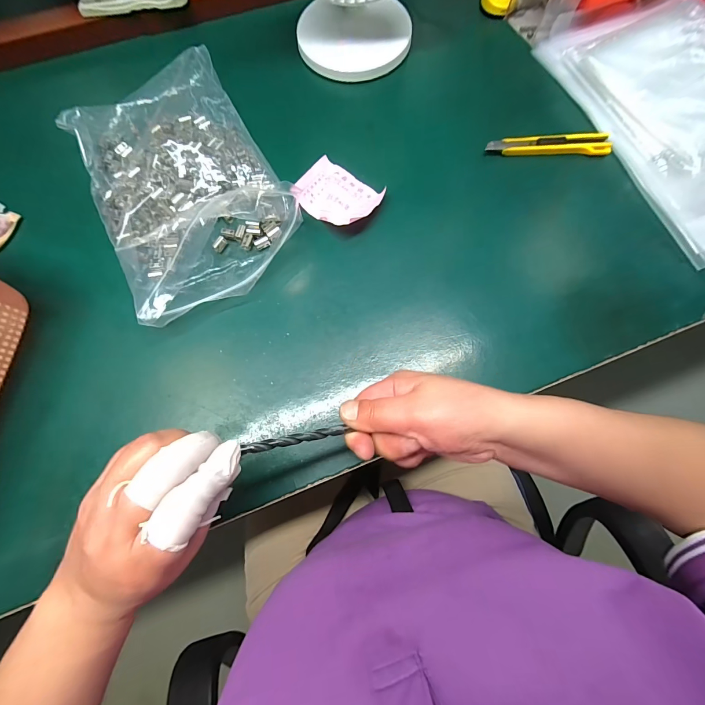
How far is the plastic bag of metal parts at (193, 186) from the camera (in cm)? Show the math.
Edge pixels: (154, 76), (243, 295)
Actual size across the view ≈ 24.4 cm
Apparent size = √((243 − 154)² + (295 − 76)²) = 236 px
Focal length ≈ 340 px
Distance = focal length × actual size ÷ apparent size = 340 × 24.4 ÷ 236 = 35.2 cm
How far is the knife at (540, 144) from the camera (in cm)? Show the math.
Edge pixels: (487, 144), (611, 144)
Actual size across the view ≈ 13.0 cm
Apparent size = 611 − 487 = 124 px
Distance = focal length × actual size ÷ apparent size = 340 × 13.0 ÷ 124 = 35.6 cm
